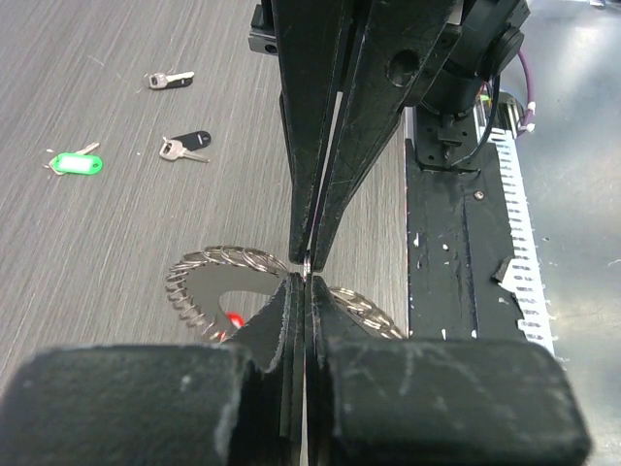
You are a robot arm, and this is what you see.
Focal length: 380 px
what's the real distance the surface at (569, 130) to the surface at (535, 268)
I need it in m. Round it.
about 0.20 metres

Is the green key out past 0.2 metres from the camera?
yes

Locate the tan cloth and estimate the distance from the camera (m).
not found

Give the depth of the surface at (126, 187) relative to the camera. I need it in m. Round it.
about 0.38 metres

